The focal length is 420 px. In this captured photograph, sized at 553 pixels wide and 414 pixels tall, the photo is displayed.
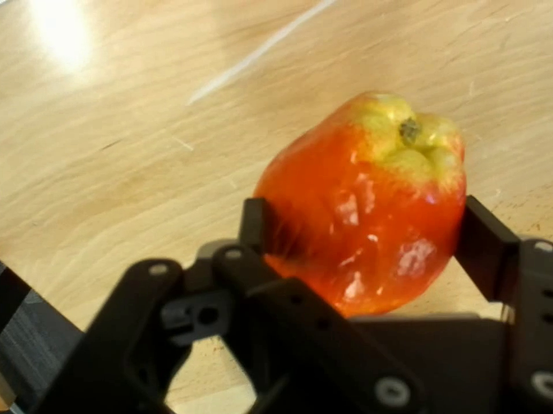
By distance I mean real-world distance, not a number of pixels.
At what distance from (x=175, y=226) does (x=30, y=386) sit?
1.961 meters

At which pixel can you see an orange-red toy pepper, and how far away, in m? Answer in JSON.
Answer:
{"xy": [364, 195], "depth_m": 0.127}

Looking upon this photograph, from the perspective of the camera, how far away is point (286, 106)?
21.2 cm

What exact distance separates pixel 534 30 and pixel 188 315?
0.195m

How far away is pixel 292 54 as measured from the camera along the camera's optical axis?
198 millimetres

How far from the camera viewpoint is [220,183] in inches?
9.35

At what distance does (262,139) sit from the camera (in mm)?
222

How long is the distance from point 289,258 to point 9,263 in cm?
22.1

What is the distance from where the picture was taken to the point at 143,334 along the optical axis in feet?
0.294

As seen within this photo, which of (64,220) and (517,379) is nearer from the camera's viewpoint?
(517,379)

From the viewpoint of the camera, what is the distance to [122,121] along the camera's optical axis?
0.723 feet

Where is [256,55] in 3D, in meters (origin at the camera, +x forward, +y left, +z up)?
(0.199, 0.009, 0.071)

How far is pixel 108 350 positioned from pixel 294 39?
0.521 feet

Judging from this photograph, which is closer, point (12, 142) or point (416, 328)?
point (416, 328)

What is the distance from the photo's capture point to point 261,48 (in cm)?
19.7

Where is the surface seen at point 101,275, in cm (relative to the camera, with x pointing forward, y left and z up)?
(27.6, 11.2, -4.4)

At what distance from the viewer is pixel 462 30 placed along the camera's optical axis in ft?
0.623

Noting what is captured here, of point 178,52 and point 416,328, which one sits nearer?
point 416,328
